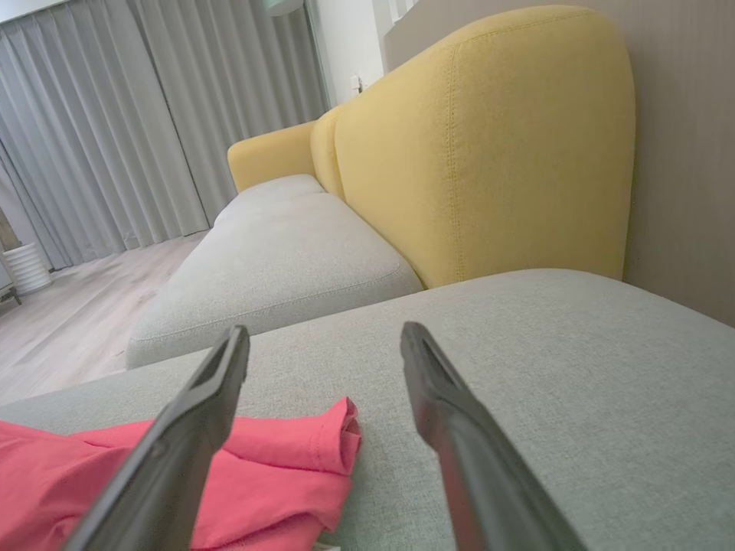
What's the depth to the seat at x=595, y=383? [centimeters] 28.2 cm
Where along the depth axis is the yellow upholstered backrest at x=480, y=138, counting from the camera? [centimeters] 55.4 cm
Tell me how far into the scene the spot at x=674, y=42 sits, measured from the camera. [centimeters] 53.7 cm
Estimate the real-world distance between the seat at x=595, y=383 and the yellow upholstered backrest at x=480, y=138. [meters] 0.380 m
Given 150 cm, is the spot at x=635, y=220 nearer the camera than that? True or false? True
